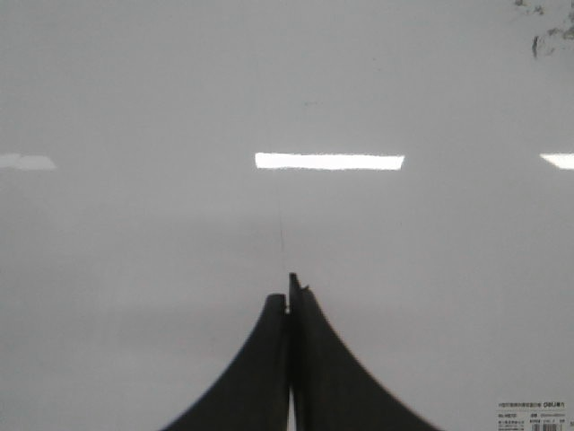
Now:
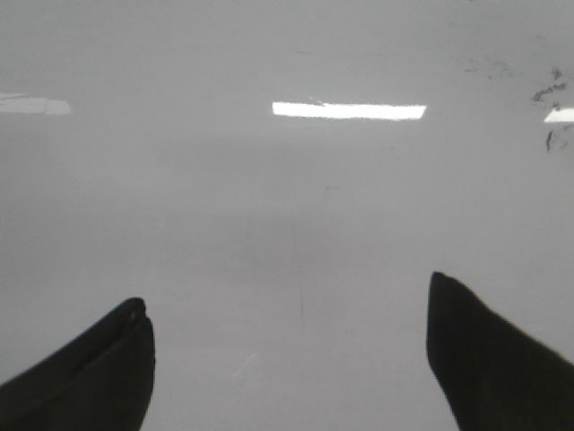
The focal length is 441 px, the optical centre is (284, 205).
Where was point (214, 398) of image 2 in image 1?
[184, 356]
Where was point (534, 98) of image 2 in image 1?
[515, 5]
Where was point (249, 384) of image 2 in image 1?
[224, 337]
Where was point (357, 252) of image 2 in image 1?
[341, 176]
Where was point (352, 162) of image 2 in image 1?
[331, 78]
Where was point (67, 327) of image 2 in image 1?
[14, 276]
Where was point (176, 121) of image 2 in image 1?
[143, 39]
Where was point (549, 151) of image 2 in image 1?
[536, 57]
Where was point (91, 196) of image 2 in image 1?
[48, 123]
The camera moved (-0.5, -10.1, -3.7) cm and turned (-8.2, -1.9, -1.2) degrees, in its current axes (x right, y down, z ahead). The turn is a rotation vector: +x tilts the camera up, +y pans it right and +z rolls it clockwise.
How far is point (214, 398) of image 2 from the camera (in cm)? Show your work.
In image 1: (184, 356)
Lens distortion: small
Without the rotation = (184, 356) rotated by (8.2, 1.9, 1.2) degrees = (200, 286)
Parallax in y = 286 - 398 = -112 px
Pixels from centre = 286 - 205 = 81 px
Depth = (focal length * move down - pixels from centre * move ahead) / parallax = (441 * (-10.1) - 81 * (-3.7)) / (-112) = (-4454.1 - (-299.7)) / (-112) = -4154.4 / (-112) = 37.1 cm
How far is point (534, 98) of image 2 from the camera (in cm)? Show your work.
In image 1: (515, 5)
Lens distortion: small
Without the rotation = (515, 5) rotated by (8.2, 1.9, 1.2) degrees = (559, -76)
Parallax in y = -76 - 98 = -174 px
Pixels from centre = -76 - 205 = -281 px
Depth = (focal length * move down - pixels from centre * move ahead) / parallax = (441 * (-10.1) - (-281) * (-3.7)) / (-174) = (-4454.1 - 1039.7) / (-174) = -5493.8 / (-174) = 31.6 cm
